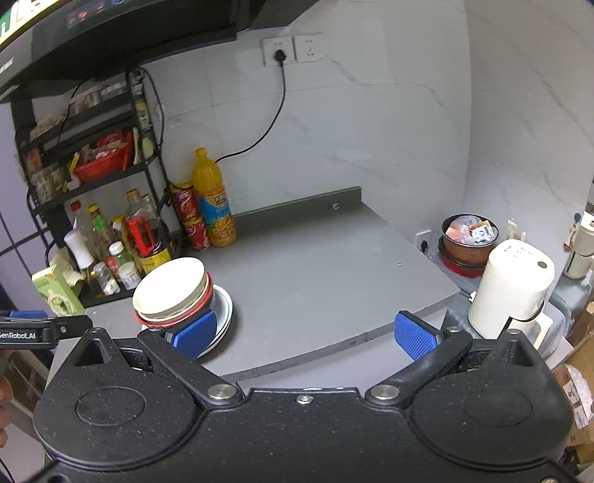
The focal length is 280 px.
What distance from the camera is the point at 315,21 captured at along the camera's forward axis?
58.3 cm

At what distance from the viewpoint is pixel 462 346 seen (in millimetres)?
74

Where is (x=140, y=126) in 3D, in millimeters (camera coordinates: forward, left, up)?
(499, 368, 272)

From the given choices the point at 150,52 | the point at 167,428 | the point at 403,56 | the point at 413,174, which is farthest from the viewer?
the point at 413,174

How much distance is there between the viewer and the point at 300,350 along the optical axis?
1.500 ft

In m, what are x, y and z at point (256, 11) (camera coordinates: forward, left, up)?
(0.412, 0.098, 0.489)

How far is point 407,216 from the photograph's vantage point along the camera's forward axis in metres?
1.03

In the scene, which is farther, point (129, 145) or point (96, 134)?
point (96, 134)

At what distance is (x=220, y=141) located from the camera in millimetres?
699

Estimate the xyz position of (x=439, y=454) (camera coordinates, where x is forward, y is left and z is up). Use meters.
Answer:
(0.036, -0.025, -0.038)

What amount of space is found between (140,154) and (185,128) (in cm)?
19.6

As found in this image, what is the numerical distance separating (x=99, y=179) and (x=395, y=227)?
99.5cm

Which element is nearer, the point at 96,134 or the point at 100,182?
the point at 100,182

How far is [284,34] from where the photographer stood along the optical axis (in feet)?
1.92

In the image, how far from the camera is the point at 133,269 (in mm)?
615

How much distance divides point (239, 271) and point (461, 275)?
2.485 feet

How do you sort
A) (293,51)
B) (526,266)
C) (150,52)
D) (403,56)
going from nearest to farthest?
(150,52) < (526,266) < (293,51) < (403,56)

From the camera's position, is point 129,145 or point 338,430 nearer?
point 338,430

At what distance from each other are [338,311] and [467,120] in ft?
3.08

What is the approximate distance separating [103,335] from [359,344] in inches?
18.74

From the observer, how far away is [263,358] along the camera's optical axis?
1.474 feet

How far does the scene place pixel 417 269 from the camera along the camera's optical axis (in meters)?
0.59

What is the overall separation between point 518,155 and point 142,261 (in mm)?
1222
